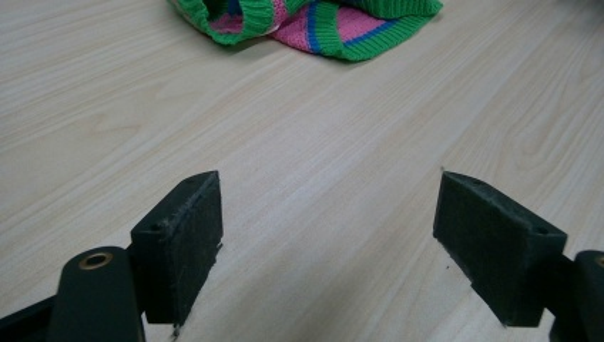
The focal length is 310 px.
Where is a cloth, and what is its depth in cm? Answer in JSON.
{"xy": [349, 30], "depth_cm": 23.7}
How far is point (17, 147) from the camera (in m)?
0.16
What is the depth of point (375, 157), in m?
0.17
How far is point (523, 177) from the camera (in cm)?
17.0
